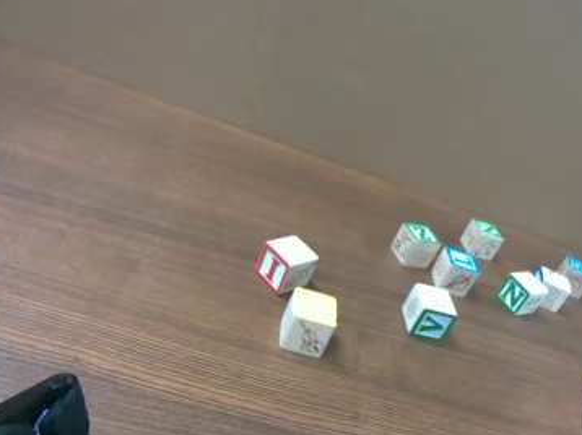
Edge to edge, the white cube at [306, 325] spans 3 centimeters.
The distance from the camera to the top cube at [480, 239] comes out to 56 centimeters.
The white cube at [306, 325] appears at a camera distance of 34 centimeters.
